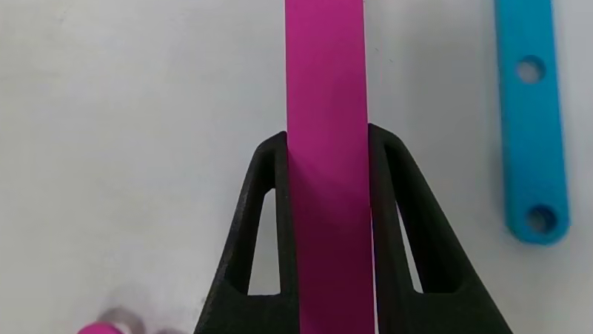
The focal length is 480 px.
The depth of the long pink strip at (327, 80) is 12.0 centimeters.
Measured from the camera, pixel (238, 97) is 17.8 centimeters away.
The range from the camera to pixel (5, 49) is 18.9 centimeters.
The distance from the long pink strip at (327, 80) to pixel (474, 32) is 8.3 centimeters.
